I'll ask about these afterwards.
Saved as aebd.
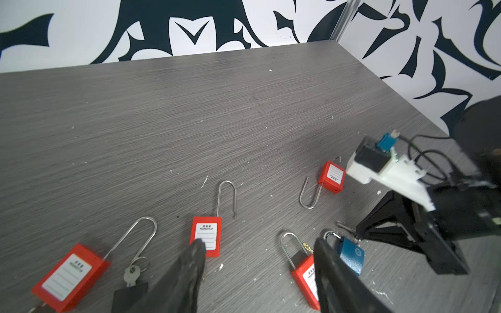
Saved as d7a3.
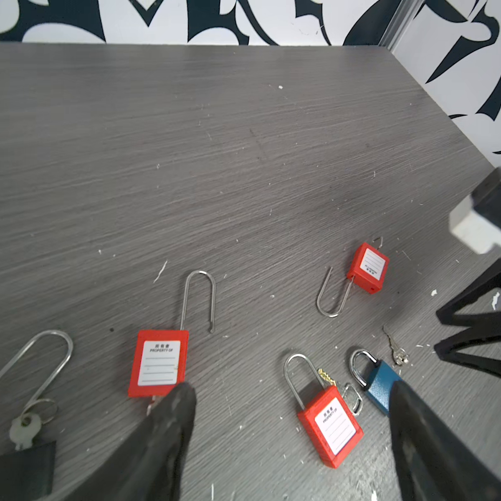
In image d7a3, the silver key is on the left.
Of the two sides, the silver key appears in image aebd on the left.
